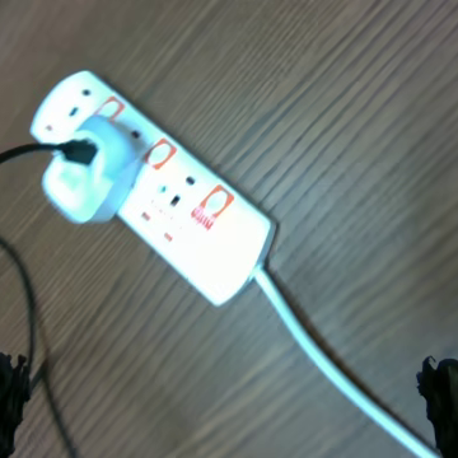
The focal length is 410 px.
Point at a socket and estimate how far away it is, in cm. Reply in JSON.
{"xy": [190, 215], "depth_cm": 28.1}
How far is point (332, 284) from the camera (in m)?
0.278
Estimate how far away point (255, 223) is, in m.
0.272
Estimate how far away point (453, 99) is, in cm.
25.6
